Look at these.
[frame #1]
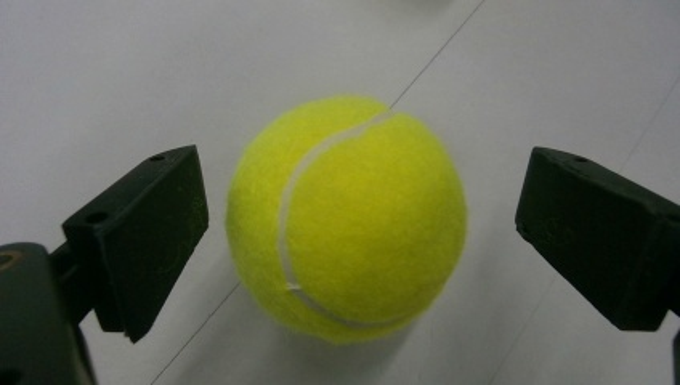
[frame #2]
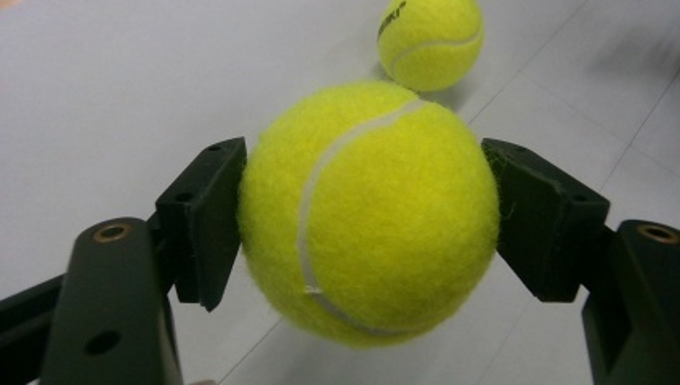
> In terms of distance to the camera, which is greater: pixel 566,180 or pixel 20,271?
For pixel 566,180 versus pixel 20,271, the deeper object is pixel 20,271.
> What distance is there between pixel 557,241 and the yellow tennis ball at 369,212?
Going straight from pixel 557,241 to the yellow tennis ball at 369,212 covers 0.044 m.
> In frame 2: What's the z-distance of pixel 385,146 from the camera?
Relative to the camera, pixel 385,146 sits at a depth of 0.078 m.
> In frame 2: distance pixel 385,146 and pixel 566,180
A straight line from pixel 385,146 to pixel 566,180 would be 0.045 m long.
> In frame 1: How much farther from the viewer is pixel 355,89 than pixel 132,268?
Measured from the camera, pixel 355,89 sits behind pixel 132,268 by 0.082 m.
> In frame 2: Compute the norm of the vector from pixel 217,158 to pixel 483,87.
In the real scene, pixel 217,158 and pixel 483,87 are separated by 0.224 m, point to point.
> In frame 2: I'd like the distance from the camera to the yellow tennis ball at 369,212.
The distance between the lens and the yellow tennis ball at 369,212 is 0.075 m.
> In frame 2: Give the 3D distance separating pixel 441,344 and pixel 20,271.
The estimated distance from pixel 20,271 to pixel 441,344 is 0.215 m.
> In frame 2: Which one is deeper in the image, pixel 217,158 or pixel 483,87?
For pixel 483,87 versus pixel 217,158, the deeper object is pixel 483,87.
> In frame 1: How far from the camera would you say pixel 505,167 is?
The range from the camera to pixel 505,167 is 0.143 m.
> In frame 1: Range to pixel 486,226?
Pixel 486,226 has a depth from the camera of 0.136 m.
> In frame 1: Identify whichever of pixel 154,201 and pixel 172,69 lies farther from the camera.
Between pixel 154,201 and pixel 172,69, the one lying at greater depth is pixel 172,69.
